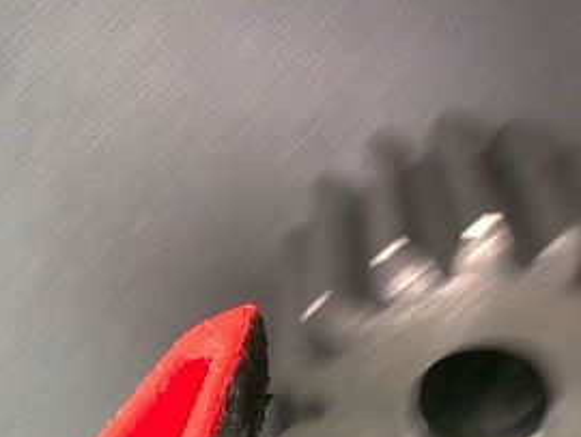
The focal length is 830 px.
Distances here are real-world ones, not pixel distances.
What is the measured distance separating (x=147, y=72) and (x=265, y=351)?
0.112ft

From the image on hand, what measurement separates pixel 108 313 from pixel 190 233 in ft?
0.051

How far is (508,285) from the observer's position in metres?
0.079

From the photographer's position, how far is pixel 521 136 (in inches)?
3.76

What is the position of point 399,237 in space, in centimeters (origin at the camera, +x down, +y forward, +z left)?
(0.2, 8.4, -1.1)

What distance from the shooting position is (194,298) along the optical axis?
10.7 cm

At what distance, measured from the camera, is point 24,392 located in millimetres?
115

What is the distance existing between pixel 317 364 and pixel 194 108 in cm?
3.2

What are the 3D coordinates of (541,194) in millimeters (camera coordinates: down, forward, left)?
(-2, 84, -26)

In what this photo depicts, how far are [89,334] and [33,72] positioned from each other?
0.035m

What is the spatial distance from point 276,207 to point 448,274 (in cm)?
2.8

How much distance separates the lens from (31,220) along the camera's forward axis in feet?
0.336

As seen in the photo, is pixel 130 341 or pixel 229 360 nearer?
pixel 229 360

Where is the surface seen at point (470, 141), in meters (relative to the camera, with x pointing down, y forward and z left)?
(-0.009, 0.096, -0.021)

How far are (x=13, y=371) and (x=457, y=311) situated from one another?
0.062 meters

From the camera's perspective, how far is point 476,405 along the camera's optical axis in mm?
92

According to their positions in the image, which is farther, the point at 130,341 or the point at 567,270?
the point at 130,341

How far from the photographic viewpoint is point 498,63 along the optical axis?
0.091 metres

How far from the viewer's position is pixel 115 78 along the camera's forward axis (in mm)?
93

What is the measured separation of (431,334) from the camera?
0.081 meters

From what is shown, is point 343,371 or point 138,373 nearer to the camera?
point 343,371
